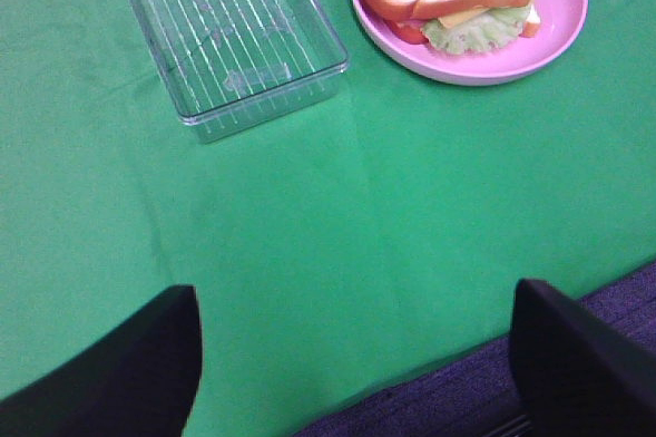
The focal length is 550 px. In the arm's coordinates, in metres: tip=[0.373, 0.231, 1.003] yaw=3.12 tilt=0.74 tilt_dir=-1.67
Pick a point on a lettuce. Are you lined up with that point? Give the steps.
Lettuce: pixel (496, 27)
Where the gripper would land if it went straight down: (315, 367)
Gap right in the picture ~ 0.143 m
Gap up in the picture ~ 0.275 m
Picture right, in the arm's axes = (cos(yaw), sin(yaw)) = (cos(3.12), sin(3.12)) = (-1.000, 0.022)
Picture up, in the arm's axes = (-sin(yaw), cos(yaw)) = (-0.022, -1.000)
Move = gap right * picture right + gap up * picture up = 0.143 * (-1.000, 0.022) + 0.275 * (-0.022, -1.000) = (-0.149, -0.272) m
Target = tip + move = (0.373, 0.231) + (-0.149, -0.272) = (0.224, -0.041) m
Distance to move = sqrt((-0.149)**2 + (-0.272)**2) = 0.310 m
Lined up (within 0.02 m)? 0.310 >= 0.02, so no
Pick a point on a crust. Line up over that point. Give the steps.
Crust: pixel (397, 11)
Where the gripper would land if it went straight down: (315, 367)
Gap right in the picture ~ 0.055 m
Gap up in the picture ~ 0.269 m
Picture right, in the arm's axes = (cos(yaw), sin(yaw)) = (cos(3.12), sin(3.12)) = (-1.000, 0.022)
Picture up, in the arm's axes = (-sin(yaw), cos(yaw)) = (-0.022, -1.000)
Move = gap right * picture right + gap up * picture up = 0.055 * (-1.000, 0.022) + 0.269 * (-0.022, -1.000) = (-0.061, -0.268) m
Target = tip + move = (0.373, 0.231) + (-0.061, -0.268) = (0.312, -0.037) m
Distance to move = sqrt((-0.061)**2 + (-0.268)**2) = 0.275 m
Lined up to begin with (within 0.02 m)? 0.275 >= 0.02, so no
